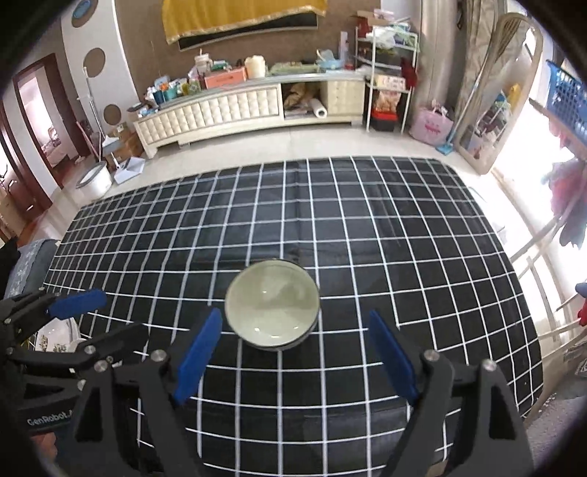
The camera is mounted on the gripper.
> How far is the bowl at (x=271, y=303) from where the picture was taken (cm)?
28.0
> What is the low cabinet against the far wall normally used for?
Storing and displaying household items
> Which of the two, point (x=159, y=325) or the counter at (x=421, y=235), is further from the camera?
counter at (x=421, y=235)
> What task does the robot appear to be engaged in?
Possibly handling a round dish on a table
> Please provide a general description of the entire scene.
Two black robotic arms with blue parts extend over a dark table patterned with a grid of white lines, on which a single round, pale dish rests. Behind the table is a lived-in room containing a long, light-coloured cabinet topped with assorted items and a white shelving rack. A doorway is visible on the left, and bright light enters from the right.
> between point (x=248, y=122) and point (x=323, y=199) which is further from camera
point (x=248, y=122)
